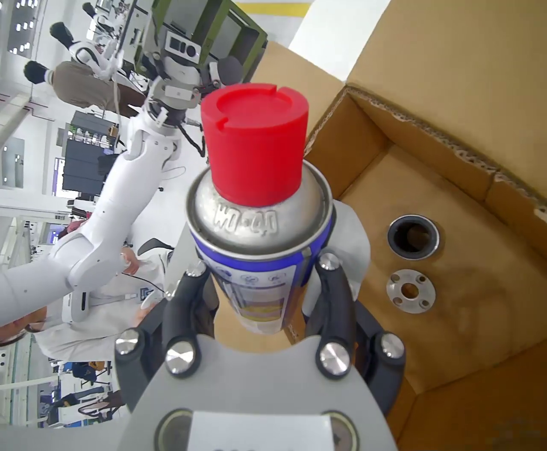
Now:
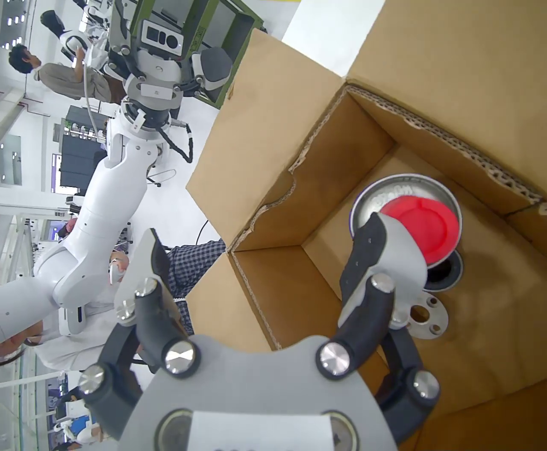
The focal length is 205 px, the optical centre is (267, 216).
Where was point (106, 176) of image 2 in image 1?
[127, 167]
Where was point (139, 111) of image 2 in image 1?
[162, 108]
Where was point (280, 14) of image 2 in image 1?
[283, 29]
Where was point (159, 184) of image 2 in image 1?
[161, 189]
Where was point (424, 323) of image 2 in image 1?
[414, 299]
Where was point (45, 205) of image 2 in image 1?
[46, 208]
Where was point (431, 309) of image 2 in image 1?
[420, 286]
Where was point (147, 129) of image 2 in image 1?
[166, 126]
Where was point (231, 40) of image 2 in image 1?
[237, 52]
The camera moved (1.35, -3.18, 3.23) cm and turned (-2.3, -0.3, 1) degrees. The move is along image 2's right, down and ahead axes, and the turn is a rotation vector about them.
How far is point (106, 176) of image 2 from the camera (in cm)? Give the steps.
Same point in image 1: (127, 167)
Lens distortion: too large to triangulate
Depth by eye ≈ 33.9 cm
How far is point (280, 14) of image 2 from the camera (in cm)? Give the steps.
Same point in image 1: (283, 29)
Lens distortion: too large to triangulate
Depth by eye ≈ 124.4 cm
